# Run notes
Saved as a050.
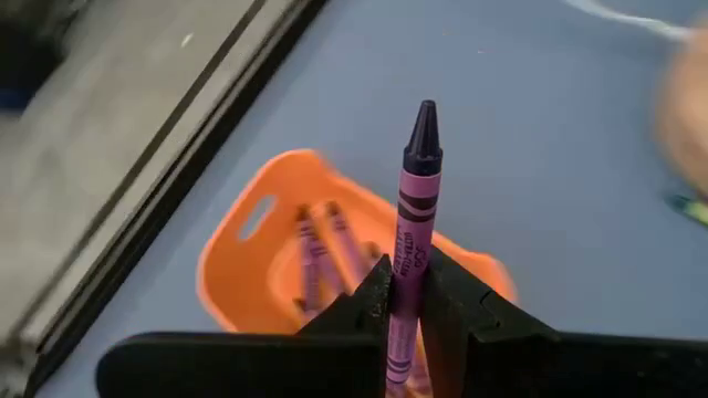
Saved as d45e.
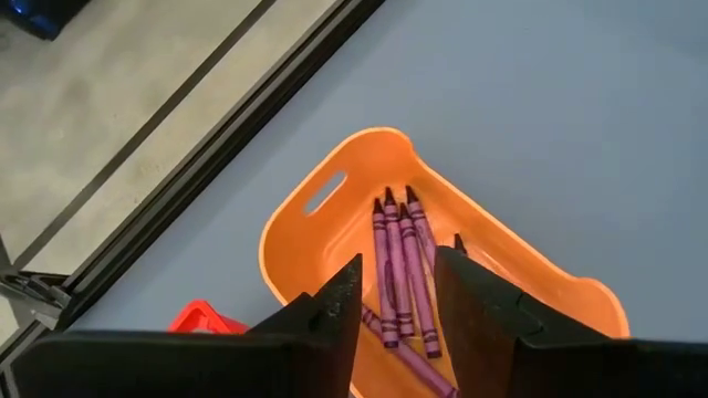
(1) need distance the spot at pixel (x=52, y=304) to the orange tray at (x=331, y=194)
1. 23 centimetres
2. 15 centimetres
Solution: 1
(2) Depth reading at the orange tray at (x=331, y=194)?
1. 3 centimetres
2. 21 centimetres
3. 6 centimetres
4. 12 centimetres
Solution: 2
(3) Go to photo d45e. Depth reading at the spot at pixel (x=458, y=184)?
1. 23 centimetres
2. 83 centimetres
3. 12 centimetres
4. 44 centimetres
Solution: 1
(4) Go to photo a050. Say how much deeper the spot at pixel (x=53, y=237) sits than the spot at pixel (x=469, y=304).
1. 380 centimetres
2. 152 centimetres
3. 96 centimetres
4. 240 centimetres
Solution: 2
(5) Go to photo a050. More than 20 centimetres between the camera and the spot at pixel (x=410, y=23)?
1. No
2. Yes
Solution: 2
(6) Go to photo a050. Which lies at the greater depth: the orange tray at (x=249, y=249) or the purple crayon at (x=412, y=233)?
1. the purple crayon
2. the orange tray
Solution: 2
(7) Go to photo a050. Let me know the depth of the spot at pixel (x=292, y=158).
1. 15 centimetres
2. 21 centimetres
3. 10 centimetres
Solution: 2
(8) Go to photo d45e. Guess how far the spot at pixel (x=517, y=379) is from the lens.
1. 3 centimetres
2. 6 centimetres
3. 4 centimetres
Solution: 2
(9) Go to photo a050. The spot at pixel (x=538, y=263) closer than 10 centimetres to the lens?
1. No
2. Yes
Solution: 1
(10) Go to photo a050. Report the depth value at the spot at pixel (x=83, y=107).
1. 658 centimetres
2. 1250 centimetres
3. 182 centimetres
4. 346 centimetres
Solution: 3
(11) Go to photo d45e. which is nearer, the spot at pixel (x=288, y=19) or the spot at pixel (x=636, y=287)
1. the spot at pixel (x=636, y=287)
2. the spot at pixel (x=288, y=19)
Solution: 1
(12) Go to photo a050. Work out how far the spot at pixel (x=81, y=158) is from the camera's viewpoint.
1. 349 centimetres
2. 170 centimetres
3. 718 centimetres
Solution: 2
